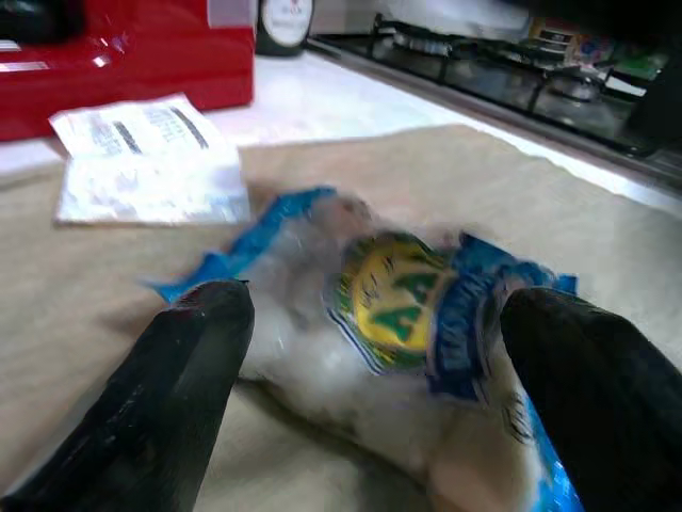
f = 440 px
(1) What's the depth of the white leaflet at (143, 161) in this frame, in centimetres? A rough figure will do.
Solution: 19 centimetres
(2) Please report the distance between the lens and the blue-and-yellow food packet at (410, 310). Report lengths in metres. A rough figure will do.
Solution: 0.12 metres
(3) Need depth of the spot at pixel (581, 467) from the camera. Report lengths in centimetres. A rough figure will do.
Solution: 7 centimetres
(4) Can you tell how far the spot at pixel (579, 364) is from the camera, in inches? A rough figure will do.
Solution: 3 inches
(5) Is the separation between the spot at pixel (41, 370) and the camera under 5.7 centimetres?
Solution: nope
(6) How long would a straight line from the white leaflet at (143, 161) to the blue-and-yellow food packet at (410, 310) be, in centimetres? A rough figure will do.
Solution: 14 centimetres
